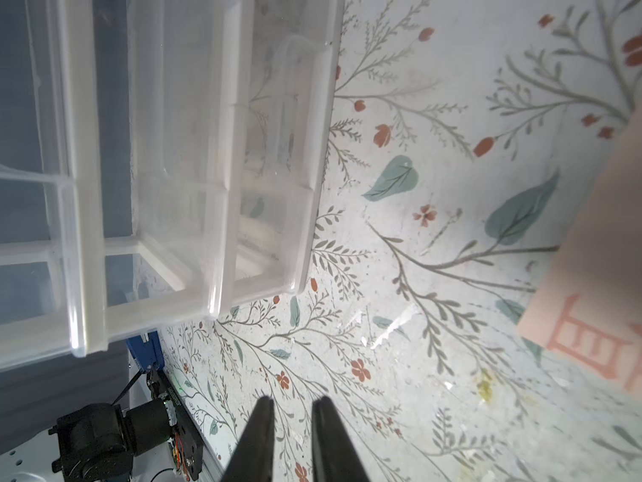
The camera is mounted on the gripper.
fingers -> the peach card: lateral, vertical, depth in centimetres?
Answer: 11.5 to the right; 2.5 up; 2.0 forward
